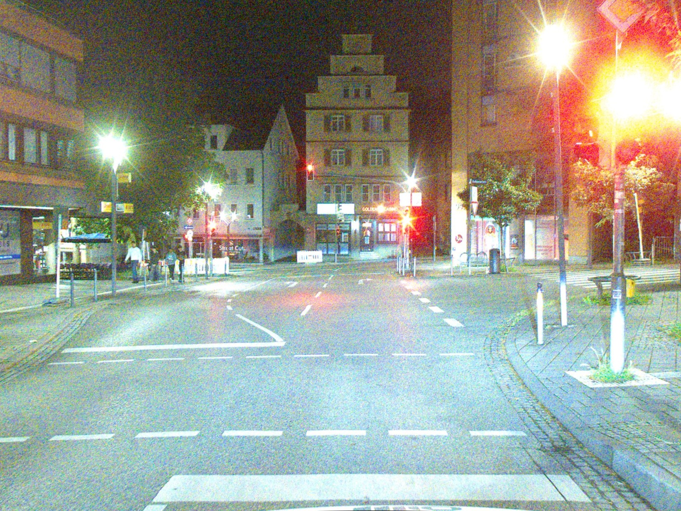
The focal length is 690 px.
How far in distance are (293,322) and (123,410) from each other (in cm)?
796

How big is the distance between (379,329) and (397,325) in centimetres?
79

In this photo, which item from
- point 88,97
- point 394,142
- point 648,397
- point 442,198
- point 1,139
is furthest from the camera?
point 442,198

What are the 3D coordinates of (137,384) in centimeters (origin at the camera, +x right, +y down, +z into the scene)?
(-239, 144, 822)

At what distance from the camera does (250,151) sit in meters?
62.3

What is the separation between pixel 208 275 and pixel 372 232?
90.6 ft

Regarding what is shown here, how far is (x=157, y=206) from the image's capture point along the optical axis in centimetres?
3419

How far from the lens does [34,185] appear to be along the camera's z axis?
27.9 meters

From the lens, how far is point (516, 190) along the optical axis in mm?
31887

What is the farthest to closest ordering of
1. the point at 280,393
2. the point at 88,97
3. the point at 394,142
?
the point at 394,142, the point at 88,97, the point at 280,393

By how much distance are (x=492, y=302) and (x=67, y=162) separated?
21.5m

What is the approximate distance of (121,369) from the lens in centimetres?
930

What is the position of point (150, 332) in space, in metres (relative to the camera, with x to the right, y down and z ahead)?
(-3.64, 1.42, 13.39)

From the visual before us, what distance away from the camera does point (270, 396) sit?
728cm

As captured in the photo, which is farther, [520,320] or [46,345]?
[520,320]

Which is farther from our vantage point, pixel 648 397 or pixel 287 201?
pixel 287 201

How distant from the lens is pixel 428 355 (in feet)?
32.3

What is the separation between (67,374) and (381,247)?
183ft

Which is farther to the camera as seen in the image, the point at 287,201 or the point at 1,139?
the point at 287,201

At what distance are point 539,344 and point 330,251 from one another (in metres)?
53.6

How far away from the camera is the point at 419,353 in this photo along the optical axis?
10.1m

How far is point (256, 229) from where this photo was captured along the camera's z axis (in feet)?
205

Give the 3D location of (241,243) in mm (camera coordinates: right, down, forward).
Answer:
(-9803, -1142, 68737)
